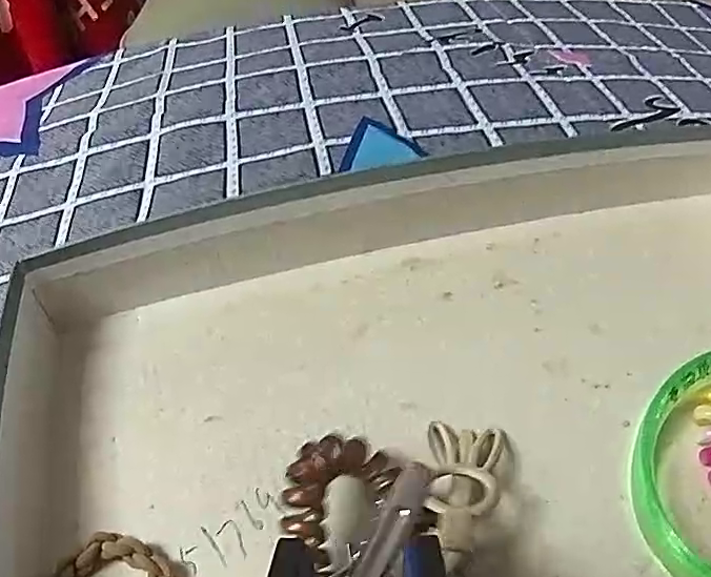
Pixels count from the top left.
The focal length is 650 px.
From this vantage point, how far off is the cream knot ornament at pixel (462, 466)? 16.3 cm.
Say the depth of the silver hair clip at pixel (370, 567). 12.8 cm.
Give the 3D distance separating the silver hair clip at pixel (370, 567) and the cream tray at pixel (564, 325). 10.8 cm.
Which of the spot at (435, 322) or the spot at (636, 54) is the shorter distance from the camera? The spot at (435, 322).
